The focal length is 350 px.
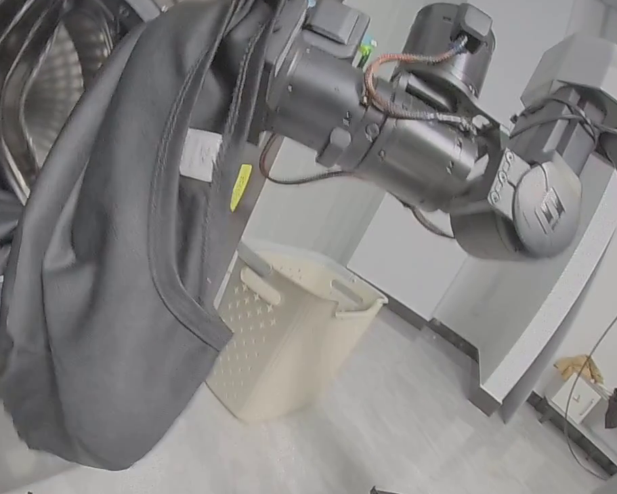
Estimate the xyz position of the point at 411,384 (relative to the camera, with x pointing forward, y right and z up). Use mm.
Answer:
(1508, 476, -577)

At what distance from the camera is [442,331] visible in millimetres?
2763

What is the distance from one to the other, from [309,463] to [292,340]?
1.008ft

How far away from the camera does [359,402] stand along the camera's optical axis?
1.114 metres

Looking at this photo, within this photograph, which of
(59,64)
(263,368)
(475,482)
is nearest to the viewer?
(59,64)

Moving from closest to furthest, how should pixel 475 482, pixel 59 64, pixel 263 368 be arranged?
1. pixel 59 64
2. pixel 263 368
3. pixel 475 482

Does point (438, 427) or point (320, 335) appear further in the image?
point (438, 427)

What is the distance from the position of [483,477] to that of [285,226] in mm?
1343

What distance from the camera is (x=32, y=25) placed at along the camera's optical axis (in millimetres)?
356

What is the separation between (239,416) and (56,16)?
0.830 meters

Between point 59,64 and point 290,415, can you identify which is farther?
point 290,415

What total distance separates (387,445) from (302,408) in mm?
299

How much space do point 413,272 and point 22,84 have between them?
8.446ft

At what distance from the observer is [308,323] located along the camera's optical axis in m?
0.685

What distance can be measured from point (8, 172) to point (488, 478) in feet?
5.352

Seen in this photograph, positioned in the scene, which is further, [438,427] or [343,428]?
[438,427]

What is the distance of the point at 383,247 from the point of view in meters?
2.707

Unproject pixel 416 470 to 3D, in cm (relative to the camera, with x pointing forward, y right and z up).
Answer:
(91.3, 35.2, -61.6)

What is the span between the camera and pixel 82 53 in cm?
45.4

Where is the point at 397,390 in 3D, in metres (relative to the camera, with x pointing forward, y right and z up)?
(1.367, 0.380, -0.551)

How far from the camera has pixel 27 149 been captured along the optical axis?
420 mm

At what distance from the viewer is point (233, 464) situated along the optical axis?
1.962 feet

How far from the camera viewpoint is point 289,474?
65.3 cm
